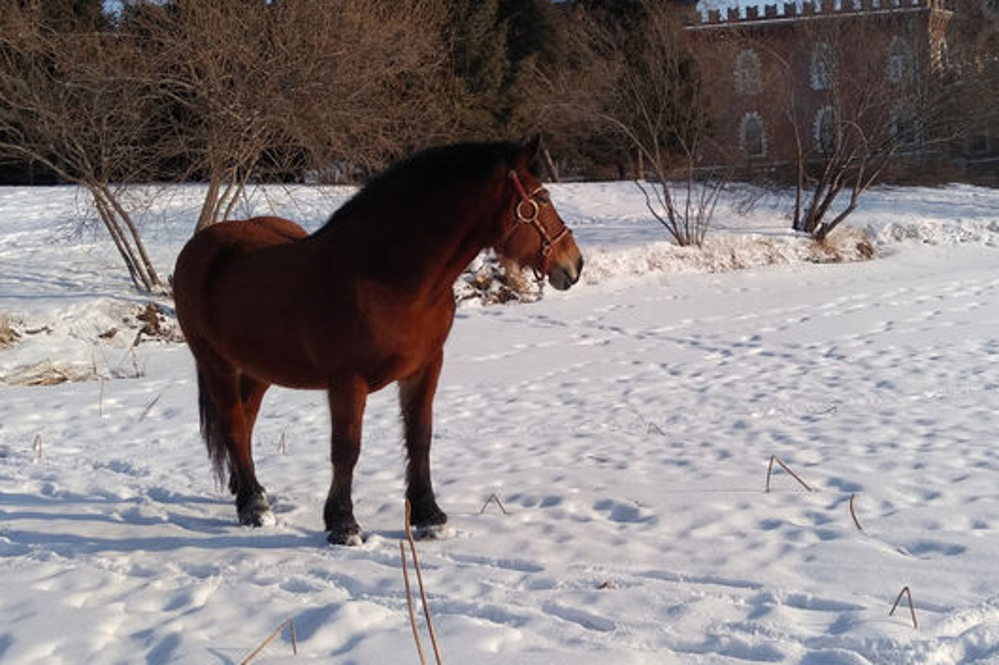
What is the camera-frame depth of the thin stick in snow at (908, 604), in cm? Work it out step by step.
Edge pixels: (903, 586), (917, 629)
Real size across the view ~ 15.0 cm
Size in the image = sqrt((917 - 903)**2 + (629 - 586)**2) = 45 px
Focal length ~ 1050 px
Distance from the camera = focal length * real size / size in the image = 1050 * 15.0 / 45 = 350.0 cm
